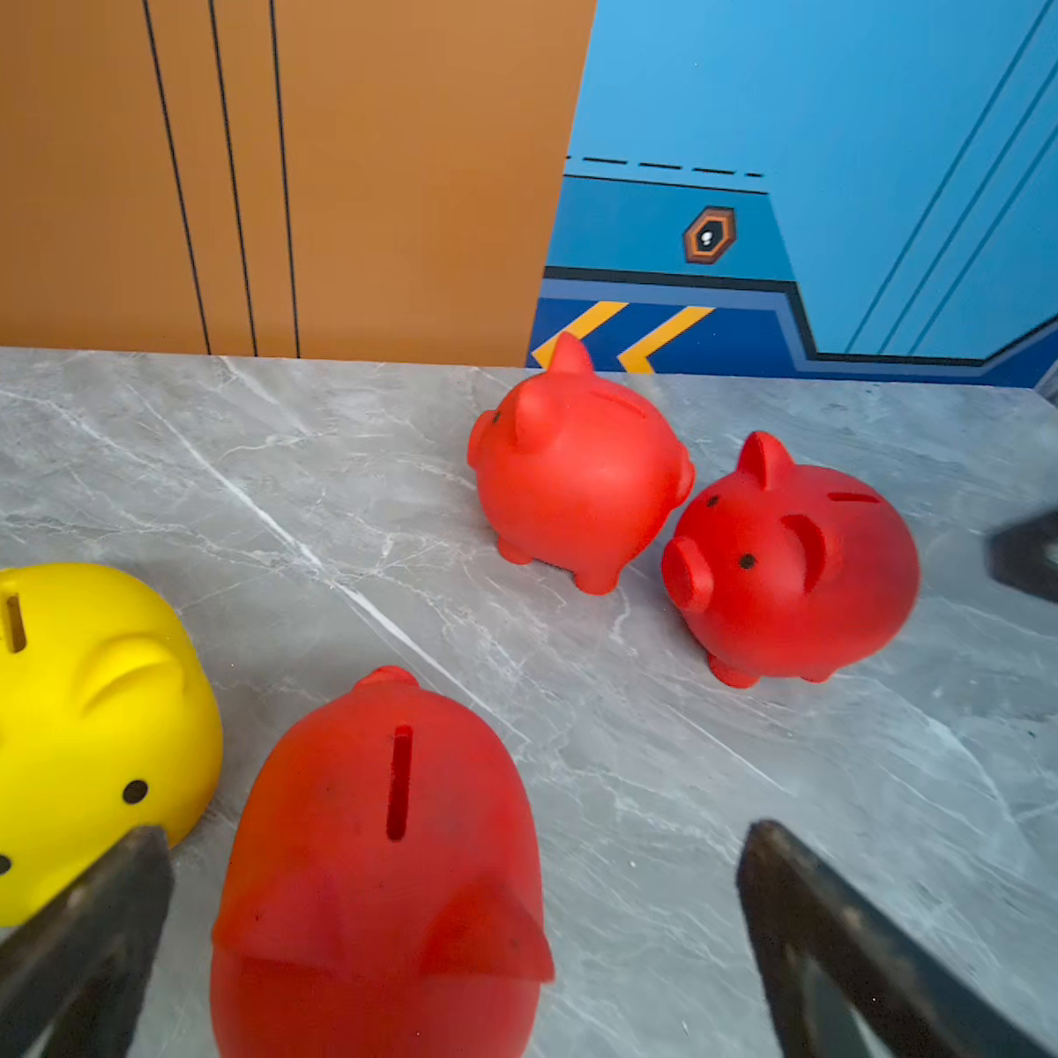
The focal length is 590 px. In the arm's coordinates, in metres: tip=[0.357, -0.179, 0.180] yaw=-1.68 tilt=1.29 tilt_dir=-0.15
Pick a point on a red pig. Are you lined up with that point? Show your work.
Red pig: at (381, 945)
Going straight down, the gripper lands at: (418, 966)
Offset right in the image ≈ -0.009 m
Offset up in the image ≈ 0.003 m
Image right, in the arm's axes = (cos(yaw), sin(yaw)) = (cos(-1.68), sin(-1.68)) = (-0.109, -0.994)
Image up, in the arm's axes = (-sin(yaw), cos(yaw)) = (0.994, -0.109)
Move = offset right × image right + offset up × image up = -0.009 × (-0.109, -0.994) + 0.003 × (0.994, -0.109) = (0.004, 0.009) m
New position = tip + move = (0.357, -0.179) + (0.004, 0.009) = (0.361, -0.170) m
Distance to move = √(0.004² + 0.009²) = 0.010 m
Lined up (within 0.02 m)? 0.010 < 0.02, so yes
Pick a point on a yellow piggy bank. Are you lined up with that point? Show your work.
Yellow piggy bank: at (46, 740)
Going straight down, the gripper lands at: (418, 966)
Offset right in the image ≈ -0.108 m
Offset up in the image ≈ 0.048 m
Image right, in the arm's axes = (cos(yaw), sin(yaw)) = (cos(-1.68), sin(-1.68)) = (-0.109, -0.994)
Image up, in the arm's axes = (-sin(yaw), cos(yaw)) = (0.994, -0.109)
Move = offset right × image right + offset up × image up = -0.108 × (-0.109, -0.994) + 0.048 × (0.994, -0.109) = (0.059, 0.102) m
New position = tip + move = (0.357, -0.179) + (0.059, 0.102) = (0.416, -0.077) m
Distance to move = √(0.059² + 0.102²) = 0.118 m
Lined up (within 0.02 m)? 0.118 ≥ 0.02, so no
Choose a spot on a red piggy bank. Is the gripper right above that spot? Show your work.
Red piggy bank: at (792, 556)
Going straight down, the gripper lands at: (418, 966)
Offset right in the image ≈ 0.162 m
Offset up in the image ≈ 0.148 m
Image right, in the arm's axes = (cos(yaw), sin(yaw)) = (cos(-1.68), sin(-1.68)) = (-0.109, -0.994)
Image up, in the arm's axes = (-sin(yaw), cos(yaw)) = (0.994, -0.109)
Move = offset right × image right + offset up × image up = 0.162 × (-0.109, -0.994) + 0.148 × (0.994, -0.109) = (0.129, -0.177) m
New position = tip + move = (0.357, -0.179) + (0.129, -0.177) = (0.486, -0.356) m
Distance to move = √(0.129² + (-0.177)²) = 0.219 m
Lined up (within 0.02 m)? 0.219 ≥ 0.02, so no
